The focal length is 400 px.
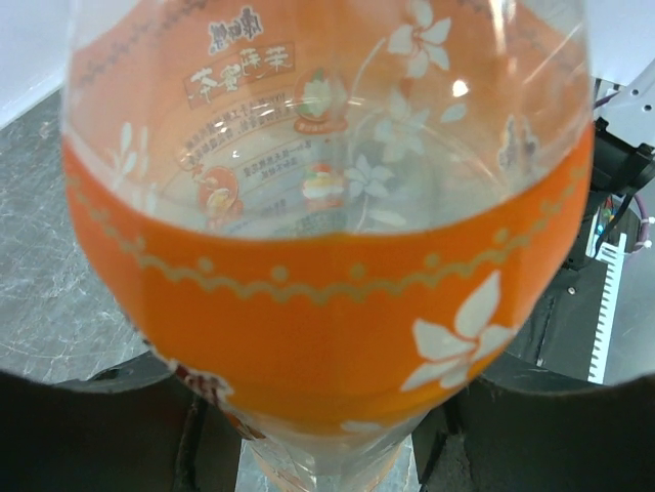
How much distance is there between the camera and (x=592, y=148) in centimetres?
41.6

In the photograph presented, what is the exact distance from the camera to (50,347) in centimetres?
41.7

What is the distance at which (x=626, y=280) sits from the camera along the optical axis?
0.48m

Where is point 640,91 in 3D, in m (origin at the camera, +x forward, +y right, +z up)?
(0.362, 0.280, 0.142)

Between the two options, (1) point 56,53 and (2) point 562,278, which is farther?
(1) point 56,53

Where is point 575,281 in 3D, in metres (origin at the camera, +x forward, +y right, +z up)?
(0.476, 0.290, -0.040)

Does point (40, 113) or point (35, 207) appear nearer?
point (35, 207)

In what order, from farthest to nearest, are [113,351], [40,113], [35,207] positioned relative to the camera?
[40,113], [35,207], [113,351]

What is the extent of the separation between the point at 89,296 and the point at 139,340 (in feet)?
0.27

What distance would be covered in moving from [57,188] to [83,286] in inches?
6.35

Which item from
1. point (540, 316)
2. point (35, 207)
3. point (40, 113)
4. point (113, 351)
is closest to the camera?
point (113, 351)

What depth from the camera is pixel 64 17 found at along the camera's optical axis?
619mm

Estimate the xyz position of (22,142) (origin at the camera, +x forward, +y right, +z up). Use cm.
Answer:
(56.1, -44.1, 14.8)

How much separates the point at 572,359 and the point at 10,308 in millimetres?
616

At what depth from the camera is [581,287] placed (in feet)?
1.55

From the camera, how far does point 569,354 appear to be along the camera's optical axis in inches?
16.95

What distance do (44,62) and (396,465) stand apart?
2.457 ft

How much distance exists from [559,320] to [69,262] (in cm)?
57.1

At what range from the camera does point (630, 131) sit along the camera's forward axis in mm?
385

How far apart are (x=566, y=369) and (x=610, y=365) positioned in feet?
0.18

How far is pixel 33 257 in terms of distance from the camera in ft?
1.54

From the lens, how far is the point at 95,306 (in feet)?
1.45
